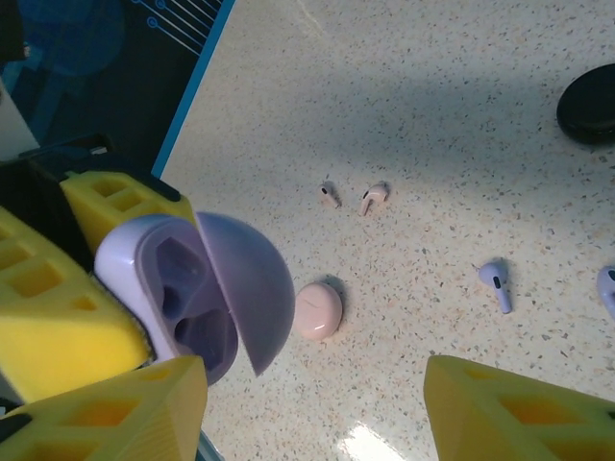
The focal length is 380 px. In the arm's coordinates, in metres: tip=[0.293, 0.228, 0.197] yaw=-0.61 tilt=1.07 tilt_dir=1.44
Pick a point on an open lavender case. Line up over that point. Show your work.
Open lavender case: pixel (192, 288)
Where the gripper would land: (515, 390)
Gap right in the picture: about -0.018 m
Gap up in the picture: about 0.020 m
Picture right, in the arm's axes = (cos(yaw), sin(yaw)) = (cos(-0.61), sin(-0.61)) = (0.820, -0.573)
Picture up, in the arm's axes = (-sin(yaw), cos(yaw)) = (0.573, 0.820)
Move = gap right * picture right + gap up * picture up = -0.018 * (0.820, -0.573) + 0.020 * (0.573, 0.820) = (-0.003, 0.027) m
Goal = tip + move = (0.293, 0.228) + (-0.003, 0.027) = (0.290, 0.255) m
Distance to move = sqrt((-0.003)^2 + 0.027^2) = 0.027 m
Lined up before the move (within 0.02 m)? 0.027 >= 0.02, so no
